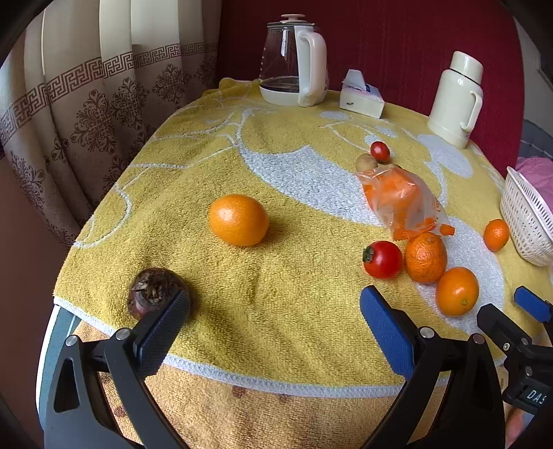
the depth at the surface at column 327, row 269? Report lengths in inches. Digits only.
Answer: 5.9
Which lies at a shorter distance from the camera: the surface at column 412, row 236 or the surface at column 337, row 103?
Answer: surface at column 412, row 236
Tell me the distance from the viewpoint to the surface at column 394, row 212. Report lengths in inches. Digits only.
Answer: 5.3
